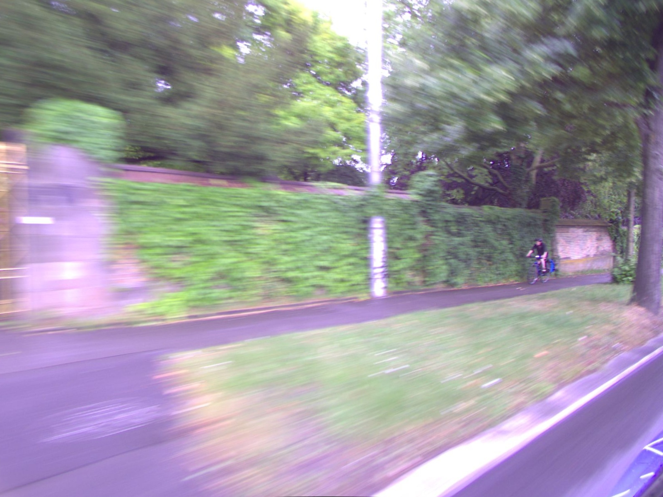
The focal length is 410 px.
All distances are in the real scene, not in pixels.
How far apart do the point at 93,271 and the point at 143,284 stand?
32.1 inches

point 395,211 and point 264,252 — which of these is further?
point 395,211

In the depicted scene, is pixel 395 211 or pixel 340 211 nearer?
pixel 340 211

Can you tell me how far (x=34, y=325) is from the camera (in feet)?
18.8

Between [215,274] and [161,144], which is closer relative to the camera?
[215,274]

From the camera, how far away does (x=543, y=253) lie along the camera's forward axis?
15.0 meters

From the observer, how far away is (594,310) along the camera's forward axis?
297 inches

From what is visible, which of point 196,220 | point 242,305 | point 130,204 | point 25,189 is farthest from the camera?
point 242,305

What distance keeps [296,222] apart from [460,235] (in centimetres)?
594

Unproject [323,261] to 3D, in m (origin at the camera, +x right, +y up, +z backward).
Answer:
(-0.18, -0.28, -9.09)

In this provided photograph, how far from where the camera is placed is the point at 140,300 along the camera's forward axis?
22.2ft

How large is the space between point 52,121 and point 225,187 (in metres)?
2.82

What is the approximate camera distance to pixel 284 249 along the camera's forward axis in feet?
28.2

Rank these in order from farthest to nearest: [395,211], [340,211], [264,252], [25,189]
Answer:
[395,211] → [340,211] → [264,252] → [25,189]

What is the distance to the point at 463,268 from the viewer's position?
12.5 m

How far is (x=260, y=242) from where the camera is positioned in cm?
815

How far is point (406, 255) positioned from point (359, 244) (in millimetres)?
1609

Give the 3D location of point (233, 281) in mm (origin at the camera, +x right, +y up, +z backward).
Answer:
(-1865, -608, -7850)

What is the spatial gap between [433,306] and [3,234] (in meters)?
7.47

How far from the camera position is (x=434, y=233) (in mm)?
11720

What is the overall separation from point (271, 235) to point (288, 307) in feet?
4.73

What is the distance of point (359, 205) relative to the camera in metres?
10.0

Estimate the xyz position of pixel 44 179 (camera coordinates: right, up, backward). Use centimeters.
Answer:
(-413, 96, -587)
